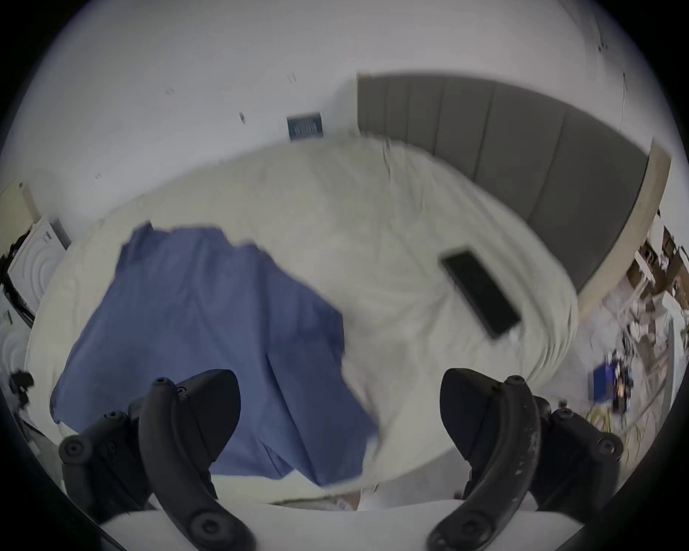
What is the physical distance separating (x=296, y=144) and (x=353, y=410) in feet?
3.031

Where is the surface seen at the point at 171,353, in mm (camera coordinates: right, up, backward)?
(-250, -114, -221)

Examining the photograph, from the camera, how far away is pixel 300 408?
183 mm

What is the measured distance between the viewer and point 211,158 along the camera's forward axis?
83.2cm

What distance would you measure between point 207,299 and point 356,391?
250mm

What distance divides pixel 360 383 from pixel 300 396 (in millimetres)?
67

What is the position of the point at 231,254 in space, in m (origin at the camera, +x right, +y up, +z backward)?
(-0.195, 0.036, -0.327)

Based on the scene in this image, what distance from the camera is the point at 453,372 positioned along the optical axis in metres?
0.084

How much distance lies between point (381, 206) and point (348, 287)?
0.199m

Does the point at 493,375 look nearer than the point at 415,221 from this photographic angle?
Yes

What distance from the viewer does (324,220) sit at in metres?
0.382

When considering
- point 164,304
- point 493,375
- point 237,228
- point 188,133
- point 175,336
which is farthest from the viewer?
point 188,133

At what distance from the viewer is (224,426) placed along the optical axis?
65 mm

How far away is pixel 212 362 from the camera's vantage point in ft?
0.721

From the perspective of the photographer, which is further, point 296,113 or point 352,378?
point 296,113

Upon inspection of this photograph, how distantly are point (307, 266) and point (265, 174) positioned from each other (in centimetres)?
41.1

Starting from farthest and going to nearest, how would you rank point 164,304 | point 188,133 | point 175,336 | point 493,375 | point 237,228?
1. point 188,133
2. point 237,228
3. point 164,304
4. point 175,336
5. point 493,375

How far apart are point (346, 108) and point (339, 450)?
128.7cm

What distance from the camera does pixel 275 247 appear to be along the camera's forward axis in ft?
1.129

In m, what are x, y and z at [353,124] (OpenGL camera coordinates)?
(0.049, 0.786, -0.916)

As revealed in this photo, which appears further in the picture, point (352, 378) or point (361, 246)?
point (361, 246)

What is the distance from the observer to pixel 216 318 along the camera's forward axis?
25.6 cm

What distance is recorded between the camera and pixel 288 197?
1.454 ft
